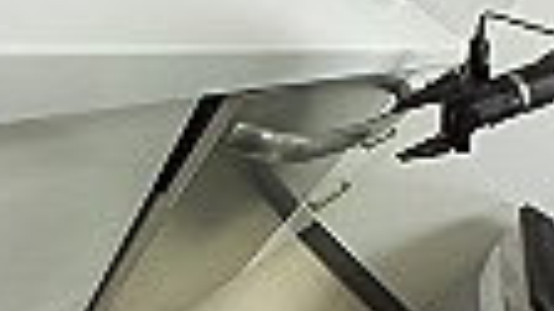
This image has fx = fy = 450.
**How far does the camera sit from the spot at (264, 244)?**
1.213 m

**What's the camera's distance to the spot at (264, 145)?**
0.444 m

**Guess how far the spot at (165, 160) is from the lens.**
0.401 m

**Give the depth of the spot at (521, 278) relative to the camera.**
0.935 m

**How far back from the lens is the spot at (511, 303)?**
0.914 m

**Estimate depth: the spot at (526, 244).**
1.028 m

